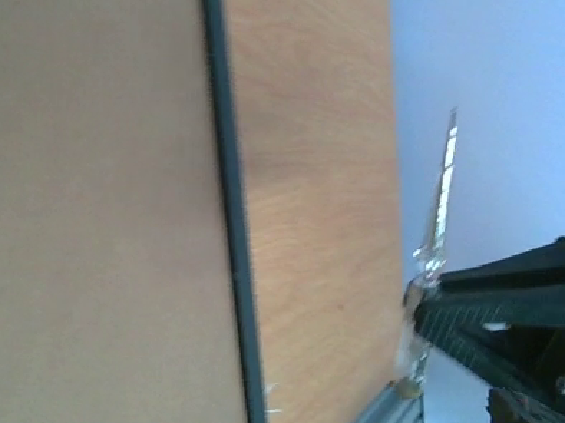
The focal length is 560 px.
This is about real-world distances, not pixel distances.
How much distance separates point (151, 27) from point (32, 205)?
0.112 m

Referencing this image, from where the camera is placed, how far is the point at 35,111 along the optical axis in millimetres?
203

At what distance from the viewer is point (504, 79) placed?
2.271ft

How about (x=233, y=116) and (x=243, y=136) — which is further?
(x=243, y=136)

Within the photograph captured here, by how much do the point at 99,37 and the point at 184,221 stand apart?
9.8 cm

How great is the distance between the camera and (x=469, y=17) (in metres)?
0.706

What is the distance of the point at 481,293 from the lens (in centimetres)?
23.6

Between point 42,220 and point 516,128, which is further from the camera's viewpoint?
point 516,128

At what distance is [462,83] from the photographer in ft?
2.331

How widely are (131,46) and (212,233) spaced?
108 millimetres

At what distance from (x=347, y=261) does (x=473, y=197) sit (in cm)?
24.7

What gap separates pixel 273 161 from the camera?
1.353ft

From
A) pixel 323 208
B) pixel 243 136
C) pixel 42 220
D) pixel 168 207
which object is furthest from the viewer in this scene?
pixel 323 208

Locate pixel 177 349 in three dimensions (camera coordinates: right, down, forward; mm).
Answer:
(-53, 69, 276)

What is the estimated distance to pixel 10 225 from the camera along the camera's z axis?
192 millimetres

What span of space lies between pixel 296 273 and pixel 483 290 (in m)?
0.214

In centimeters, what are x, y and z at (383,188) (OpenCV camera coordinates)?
(11.5, -2.6, 66.4)

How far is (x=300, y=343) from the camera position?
0.444 meters

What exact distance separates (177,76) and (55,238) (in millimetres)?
113

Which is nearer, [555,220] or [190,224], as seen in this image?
[190,224]

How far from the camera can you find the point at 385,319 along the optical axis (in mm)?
648

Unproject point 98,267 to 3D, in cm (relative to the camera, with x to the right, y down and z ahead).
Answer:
(-7.8, 2.4, 23.0)

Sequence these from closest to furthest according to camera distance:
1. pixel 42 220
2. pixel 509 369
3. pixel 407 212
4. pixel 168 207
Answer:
pixel 42 220 → pixel 509 369 → pixel 168 207 → pixel 407 212
